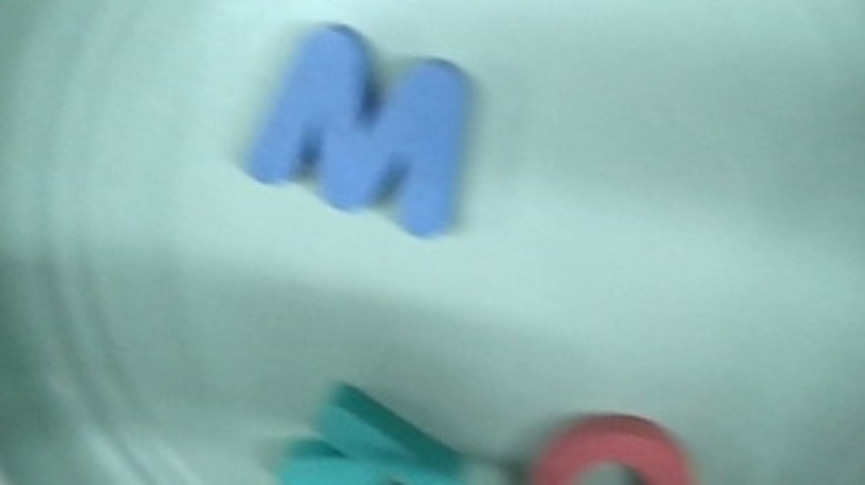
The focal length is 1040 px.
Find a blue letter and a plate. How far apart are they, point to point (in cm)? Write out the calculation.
Blue letter: pixel (373, 147), depth ≈ 18.7 cm
Plate: pixel (762, 177), depth ≈ 18.9 cm
Difference across the image ≈ 7.1 cm
Depth difference = 18.9 − 18.7 = 0.2 cm
Distance = √(difference across the image² + depth difference²) = √(7.1² + 0.2²) = 7.1 cm
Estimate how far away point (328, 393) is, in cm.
21.1
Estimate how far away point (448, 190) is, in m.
0.189
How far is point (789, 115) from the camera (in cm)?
18.5
